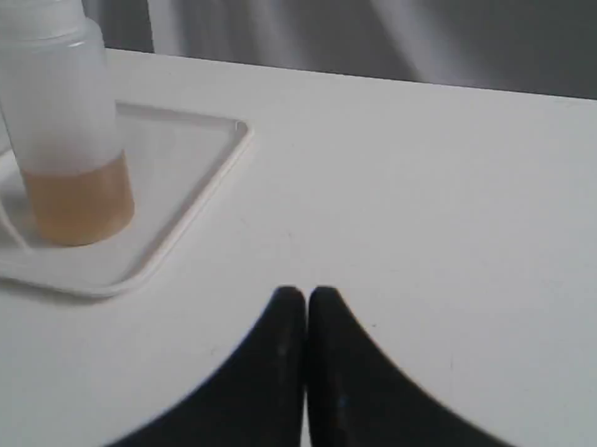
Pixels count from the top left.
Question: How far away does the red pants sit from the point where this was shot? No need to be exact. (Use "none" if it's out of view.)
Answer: none

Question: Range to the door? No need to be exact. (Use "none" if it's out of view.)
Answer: none

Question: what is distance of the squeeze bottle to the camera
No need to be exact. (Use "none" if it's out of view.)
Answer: Approximately 0.36 m

